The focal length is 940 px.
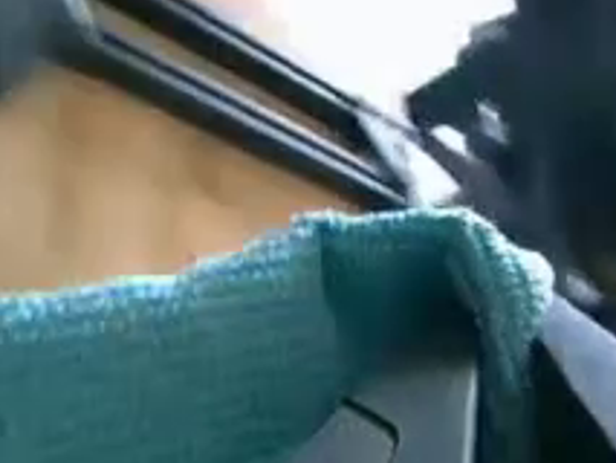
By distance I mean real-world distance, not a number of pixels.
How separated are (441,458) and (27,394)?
50mm

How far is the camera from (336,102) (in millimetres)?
625

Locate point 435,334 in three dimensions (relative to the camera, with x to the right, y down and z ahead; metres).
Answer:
(0.012, 0.010, 0.091)

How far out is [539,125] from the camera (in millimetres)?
1089

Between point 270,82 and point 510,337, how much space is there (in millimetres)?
510

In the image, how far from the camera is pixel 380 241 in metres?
0.098

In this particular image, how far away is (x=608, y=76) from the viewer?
1.075 meters

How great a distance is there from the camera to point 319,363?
0.328 ft

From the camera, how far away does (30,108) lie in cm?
46.4

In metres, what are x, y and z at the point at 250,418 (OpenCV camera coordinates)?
(-0.006, 0.019, 0.100)

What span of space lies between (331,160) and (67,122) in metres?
0.179

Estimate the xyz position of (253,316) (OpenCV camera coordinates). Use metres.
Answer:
(-0.005, 0.009, 0.100)

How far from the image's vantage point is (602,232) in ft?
3.319

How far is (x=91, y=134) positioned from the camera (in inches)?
19.05

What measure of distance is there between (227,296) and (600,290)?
94.5 centimetres

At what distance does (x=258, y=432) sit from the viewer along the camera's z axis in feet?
0.328
